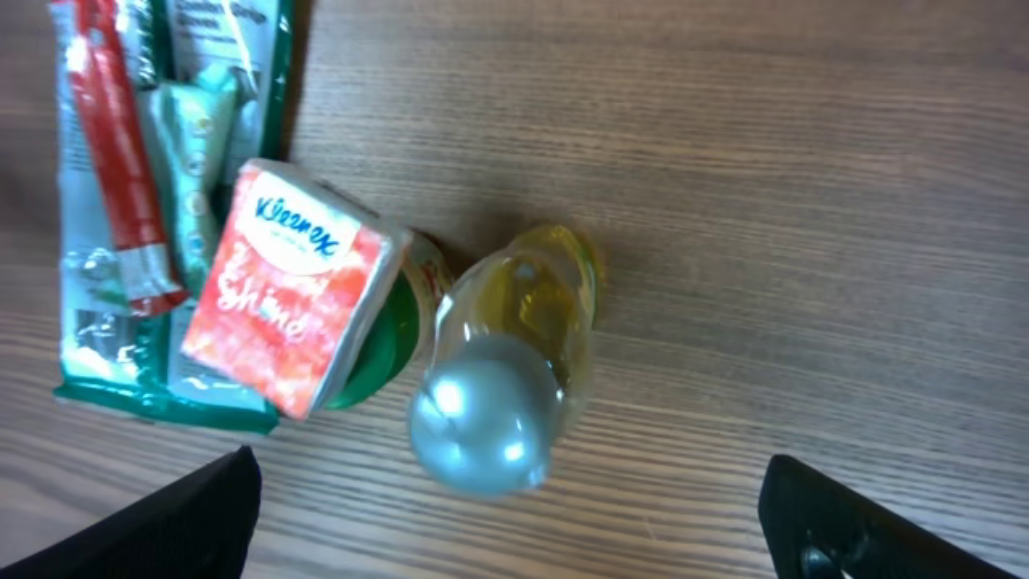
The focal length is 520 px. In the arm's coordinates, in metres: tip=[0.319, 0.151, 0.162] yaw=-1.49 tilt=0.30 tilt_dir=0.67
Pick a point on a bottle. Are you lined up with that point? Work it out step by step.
Bottle: at (502, 394)
Spot straight below the gripper: (517, 452)
Offset right in the image: about -0.003 m
Offset up in the image: about 0.012 m
Image right, in the arm's axes = (cos(yaw), sin(yaw)) = (cos(-1.49), sin(-1.49)) = (0.081, -0.997)
Image up, in the arm's axes = (-sin(yaw), cos(yaw)) = (0.997, 0.081)
Move = offset right * image right + offset up * image up = -0.003 * (0.081, -0.997) + 0.012 * (0.997, 0.081) = (0.012, 0.004) m
New position = tip + move = (0.319, 0.151) + (0.012, 0.004) = (0.331, 0.155) m
Distance to move = sqrt(0.012^2 + 0.004^2) = 0.013 m
Lined up (within 0.02 m)? 0.013 < 0.02, so yes
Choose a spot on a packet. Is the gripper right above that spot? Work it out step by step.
Packet: at (309, 258)
Spot straight below the gripper: (517, 452)
Offset right in the image: about -0.076 m
Offset up in the image: about 0.031 m
Image right, in the arm's axes = (cos(yaw), sin(yaw)) = (cos(-1.49), sin(-1.49)) = (0.081, -0.997)
Image up, in the arm's axes = (-sin(yaw), cos(yaw)) = (0.997, 0.081)
Move = offset right * image right + offset up * image up = -0.076 * (0.081, -0.997) + 0.031 * (0.997, 0.081) = (0.025, 0.078) m
New position = tip + move = (0.319, 0.151) + (0.025, 0.078) = (0.344, 0.229) m
Distance to move = sqrt(0.025^2 + 0.078^2) = 0.082 m
Lined up (within 0.02 m)? 0.082 >= 0.02, so no
